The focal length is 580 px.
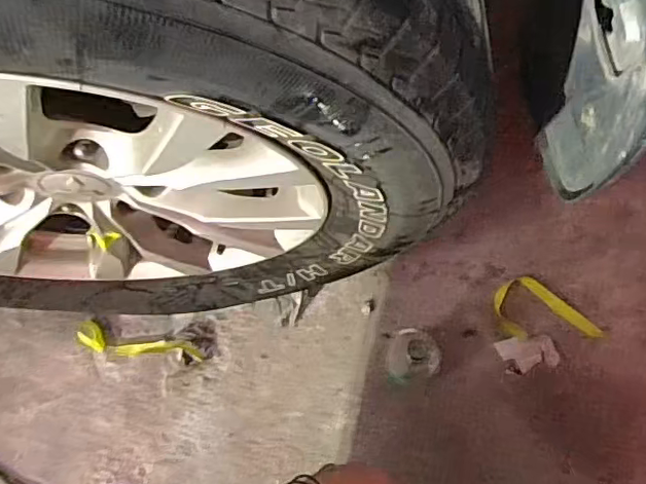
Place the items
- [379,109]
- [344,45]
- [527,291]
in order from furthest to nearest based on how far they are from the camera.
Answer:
[527,291]
[379,109]
[344,45]

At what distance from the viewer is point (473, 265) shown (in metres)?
0.87

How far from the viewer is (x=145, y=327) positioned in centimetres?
89.3

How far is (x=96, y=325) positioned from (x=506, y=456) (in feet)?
2.03

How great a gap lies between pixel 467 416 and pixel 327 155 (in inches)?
21.24

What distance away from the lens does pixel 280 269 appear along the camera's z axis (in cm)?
72.7

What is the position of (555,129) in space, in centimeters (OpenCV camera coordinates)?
(26.2, -12.6, 63.8)

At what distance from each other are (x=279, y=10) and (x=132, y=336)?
0.71 meters

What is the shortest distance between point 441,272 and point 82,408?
0.56 m

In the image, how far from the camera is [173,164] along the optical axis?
0.45m

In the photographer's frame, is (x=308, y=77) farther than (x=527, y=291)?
No

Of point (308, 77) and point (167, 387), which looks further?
point (167, 387)

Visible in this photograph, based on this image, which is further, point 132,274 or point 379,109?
point 132,274

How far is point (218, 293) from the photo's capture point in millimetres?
804

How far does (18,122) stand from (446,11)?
0.28m

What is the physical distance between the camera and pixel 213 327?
874mm

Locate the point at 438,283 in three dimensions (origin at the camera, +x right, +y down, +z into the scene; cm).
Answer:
(17.6, 6.2, 87.2)

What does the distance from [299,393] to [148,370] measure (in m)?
0.23

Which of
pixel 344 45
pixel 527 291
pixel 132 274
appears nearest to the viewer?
pixel 344 45

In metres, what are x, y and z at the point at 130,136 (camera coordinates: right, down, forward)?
(-0.154, -0.085, 0.479)

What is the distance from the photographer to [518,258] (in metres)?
0.88

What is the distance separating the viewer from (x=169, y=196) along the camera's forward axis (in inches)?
23.31

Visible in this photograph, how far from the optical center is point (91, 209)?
0.62 metres
